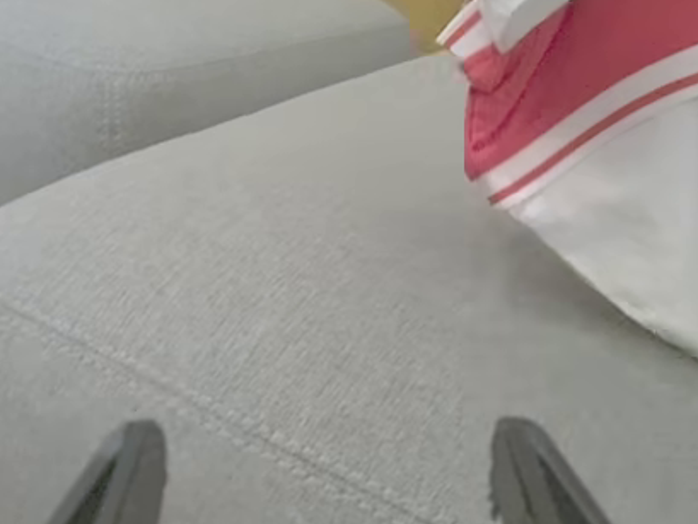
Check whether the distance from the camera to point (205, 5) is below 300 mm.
No
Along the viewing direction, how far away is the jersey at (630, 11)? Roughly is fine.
31 cm
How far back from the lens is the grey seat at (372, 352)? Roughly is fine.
33 cm
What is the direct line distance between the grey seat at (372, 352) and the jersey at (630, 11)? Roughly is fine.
16 cm
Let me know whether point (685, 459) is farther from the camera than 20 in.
No
